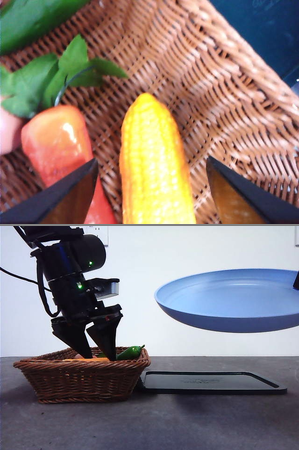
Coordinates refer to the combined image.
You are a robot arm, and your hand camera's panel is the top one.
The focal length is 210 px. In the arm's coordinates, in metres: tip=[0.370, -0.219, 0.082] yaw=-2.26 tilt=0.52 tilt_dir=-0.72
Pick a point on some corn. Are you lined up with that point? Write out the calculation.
Corn: pixel (156, 168)
Where the gripper would land: (154, 162)
Gap right in the image ≈ 0.001 m
Gap up in the image ≈ -0.003 m
Image right, in the arm's axes = (cos(yaw), sin(yaw)) = (cos(-2.26), sin(-2.26)) = (-0.636, -0.772)
Image up, in the arm's axes = (-sin(yaw), cos(yaw)) = (0.772, -0.636)
Move = gap right · image right + gap up · image up = 0.001 · (-0.636, -0.772) + (-0.003) · (0.772, -0.636) = (-0.003, 0.001) m
Goal = tip + move = (0.370, -0.219) + (-0.003, 0.001) = (0.367, -0.218) m
Distance to move = √((-0.003)² + 0.001²) = 0.003 m
Lined up (within 0.02 m)? 0.003 < 0.02, so yes
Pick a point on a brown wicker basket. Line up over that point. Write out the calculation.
Brown wicker basket: pixel (223, 93)
Where the gripper would land: (154, 162)
Gap right in the image ≈ 0.049 m
Gap up in the image ≈ 0.046 m
Image right, in the arm's axes = (cos(yaw), sin(yaw)) = (cos(-2.26), sin(-2.26)) = (-0.636, -0.772)
Image up, in the arm's axes = (-sin(yaw), cos(yaw)) = (0.772, -0.636)
Move = gap right · image right + gap up · image up = 0.049 · (-0.636, -0.772) + 0.046 · (0.772, -0.636) = (0.004, -0.067) m
Goal = tip + move = (0.370, -0.219) + (0.004, -0.067) = (0.374, -0.286) m
Distance to move = √(0.004² + (-0.067)²) = 0.067 m
Already lined up (within 0.02 m)? 0.067 ≥ 0.02, so no
